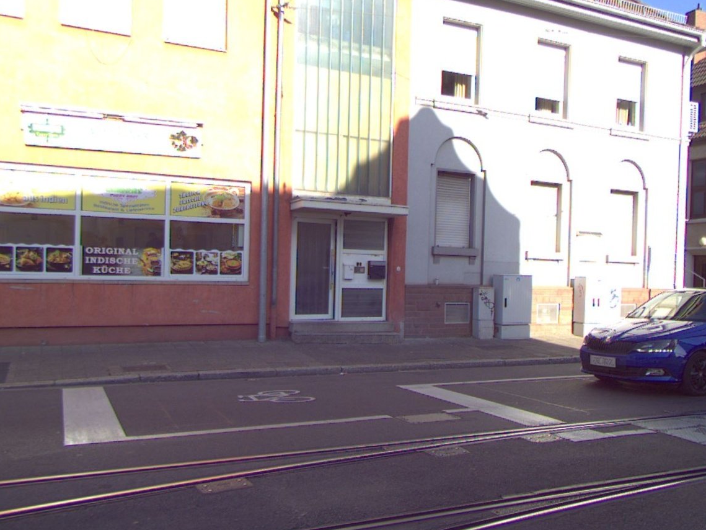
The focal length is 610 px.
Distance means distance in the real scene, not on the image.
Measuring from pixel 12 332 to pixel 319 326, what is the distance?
17.8ft

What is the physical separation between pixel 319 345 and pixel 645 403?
5596 mm

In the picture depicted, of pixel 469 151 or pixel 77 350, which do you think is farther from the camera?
pixel 469 151

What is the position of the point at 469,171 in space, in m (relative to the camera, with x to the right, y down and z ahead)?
(2.63, -2.03, 14.01)

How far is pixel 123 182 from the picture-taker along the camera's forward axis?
10.7 m

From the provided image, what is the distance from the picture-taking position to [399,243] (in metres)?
13.0

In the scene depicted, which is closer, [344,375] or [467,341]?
[344,375]

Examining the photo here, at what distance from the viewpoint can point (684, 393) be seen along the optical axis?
7964mm

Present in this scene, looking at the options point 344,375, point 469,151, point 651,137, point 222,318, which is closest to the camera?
point 344,375

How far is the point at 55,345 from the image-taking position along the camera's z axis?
32.3 ft

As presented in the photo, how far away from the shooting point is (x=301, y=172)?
1214 centimetres

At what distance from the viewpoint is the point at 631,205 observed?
16339 millimetres

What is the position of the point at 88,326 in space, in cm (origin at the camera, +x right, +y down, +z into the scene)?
(-460, 102, 1040)

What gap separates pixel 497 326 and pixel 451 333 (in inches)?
43.6

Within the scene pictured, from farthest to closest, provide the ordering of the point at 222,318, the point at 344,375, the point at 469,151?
1. the point at 469,151
2. the point at 222,318
3. the point at 344,375

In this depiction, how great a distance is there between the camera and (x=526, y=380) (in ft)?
29.0

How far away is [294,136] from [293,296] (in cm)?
306

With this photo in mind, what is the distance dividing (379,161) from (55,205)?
631cm

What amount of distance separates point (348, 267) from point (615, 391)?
594cm

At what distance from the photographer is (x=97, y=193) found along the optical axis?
10446mm

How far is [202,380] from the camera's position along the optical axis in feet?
27.5

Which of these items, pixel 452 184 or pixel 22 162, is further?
pixel 452 184

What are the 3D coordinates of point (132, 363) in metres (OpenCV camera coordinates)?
(-3.26, 1.40, 8.89)
